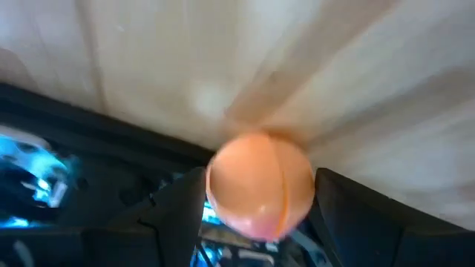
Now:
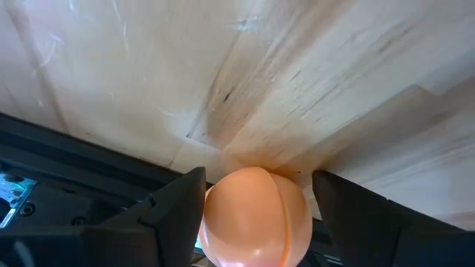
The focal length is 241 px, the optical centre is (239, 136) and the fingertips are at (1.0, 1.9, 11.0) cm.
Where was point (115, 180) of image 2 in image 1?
[151, 156]
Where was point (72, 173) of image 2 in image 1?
[113, 150]
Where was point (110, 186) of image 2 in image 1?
[147, 161]
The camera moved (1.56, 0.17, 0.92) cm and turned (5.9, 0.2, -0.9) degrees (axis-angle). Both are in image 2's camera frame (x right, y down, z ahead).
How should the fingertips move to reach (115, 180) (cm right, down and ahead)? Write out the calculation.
Same point in image 1: (151, 156)
Lens distortion: small
Corrected for the turn = (151, 156) rotated by (-5.9, -0.2, 0.9) degrees = (148, 180)
Disparity in x = 148 - 115 = 33 px
Pixels from centre = 148 - 239 = -91 px
Depth = (focal length * move right - pixels from centre * move ahead) / disparity = (241 * 1.56 - (-91) * 0.92) / 33 = (375.96 - (-83.72)) / 33 = 459.68 / 33 = 13.9 cm
Right of the camera = (x - centre x) * depth / focal length = (115 - 239) * 13.9 / 241 = -7.2 cm
Down from the camera = (y - centre y) * depth / focal length = (180 - 136) * 13.9 / 241 = 2.5 cm
Offset = (right, down, depth) - fingertips = (-7.2, 2.5, 13.9) - (1.0, 1.9, 11.0) = (-8.2, 0.6, 2.9) cm
If I closed now, would that point be between the fingertips? no
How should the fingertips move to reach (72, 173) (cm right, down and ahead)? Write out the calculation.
Same point in image 1: (113, 150)
Lens distortion: small
Corrected for the turn = (113, 150) rotated by (-5.9, -0.2, 0.9) degrees = (110, 173)
Disparity in x = 110 - 72 = 38 px
Pixels from centre = 110 - 239 = -129 px
Depth = (focal length * move right - pixels from centre * move ahead) / disparity = (241 * 1.56 - (-129) * 0.92) / 38 = (375.96 - (-118.68)) / 38 = 494.64 / 38 = 13.0 cm
Right of the camera = (x - centre x) * depth / focal length = (72 - 239) * 13.0 / 241 = -9.0 cm
Down from the camera = (y - centre y) * depth / focal length = (173 - 136) * 13.0 / 241 = 2.0 cm
Offset = (right, down, depth) - fingertips = (-9.0, 2.0, 13.0) - (1.0, 1.9, 11.0) = (-10.0, 0.1, 2.0) cm
If I closed now, would that point be between the fingertips? no
